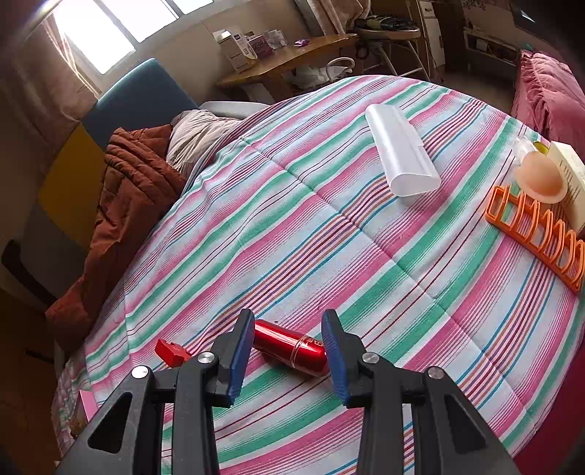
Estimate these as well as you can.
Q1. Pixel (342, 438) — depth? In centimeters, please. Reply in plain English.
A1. Estimated at 11.8 centimeters.

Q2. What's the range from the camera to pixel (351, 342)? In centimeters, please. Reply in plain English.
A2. The camera is 8.9 centimeters from pixel (351, 342).

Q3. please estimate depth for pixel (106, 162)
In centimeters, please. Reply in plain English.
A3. Roughly 38.1 centimeters.

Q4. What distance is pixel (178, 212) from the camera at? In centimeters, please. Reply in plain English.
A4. 33.5 centimeters.

